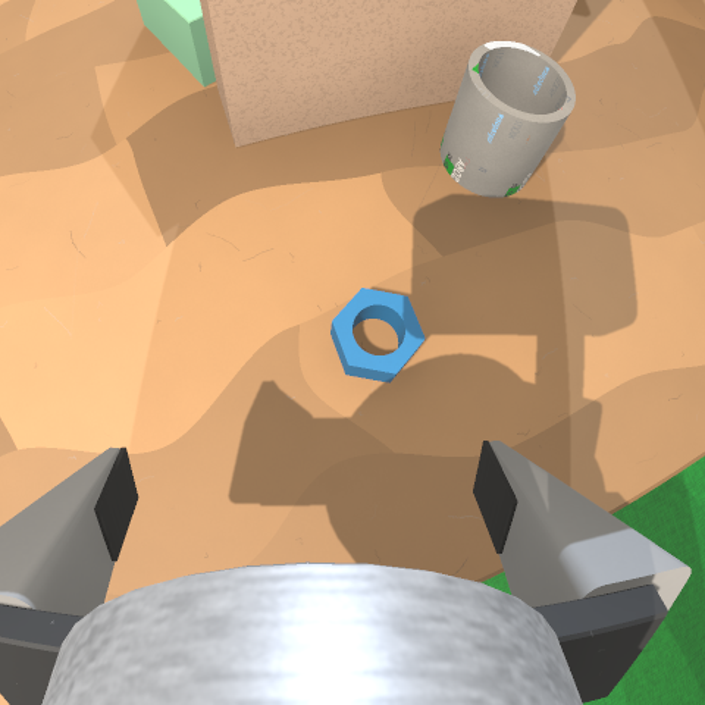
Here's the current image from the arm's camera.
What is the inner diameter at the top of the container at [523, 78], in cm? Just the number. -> 3
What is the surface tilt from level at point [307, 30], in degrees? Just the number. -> 90
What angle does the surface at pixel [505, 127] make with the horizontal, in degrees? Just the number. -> 90
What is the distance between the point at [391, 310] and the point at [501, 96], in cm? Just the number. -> 10
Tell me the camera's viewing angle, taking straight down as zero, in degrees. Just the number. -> 16
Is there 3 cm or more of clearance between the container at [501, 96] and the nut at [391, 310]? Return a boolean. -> True
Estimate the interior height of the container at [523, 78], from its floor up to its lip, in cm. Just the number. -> 4
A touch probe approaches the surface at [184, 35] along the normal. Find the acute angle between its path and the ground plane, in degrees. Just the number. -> 0
